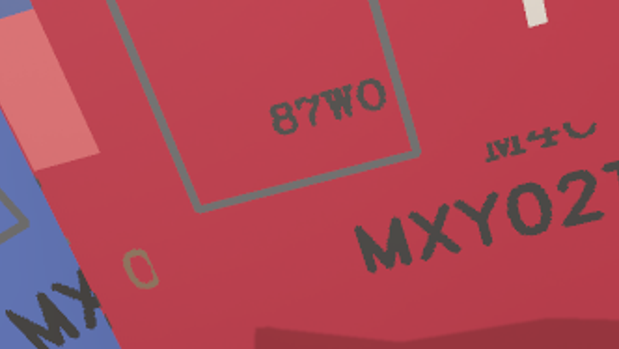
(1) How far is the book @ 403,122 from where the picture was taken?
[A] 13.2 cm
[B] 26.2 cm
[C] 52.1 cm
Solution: [A]
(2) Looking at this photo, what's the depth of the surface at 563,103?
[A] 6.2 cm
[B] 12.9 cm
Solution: [B]
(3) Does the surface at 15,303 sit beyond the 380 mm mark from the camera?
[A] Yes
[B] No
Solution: [B]
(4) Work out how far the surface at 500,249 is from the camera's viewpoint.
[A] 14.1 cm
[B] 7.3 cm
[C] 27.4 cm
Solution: [A]
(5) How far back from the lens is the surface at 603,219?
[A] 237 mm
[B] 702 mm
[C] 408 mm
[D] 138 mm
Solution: [D]
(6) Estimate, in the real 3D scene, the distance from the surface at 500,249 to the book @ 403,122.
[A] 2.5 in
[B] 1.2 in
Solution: [B]
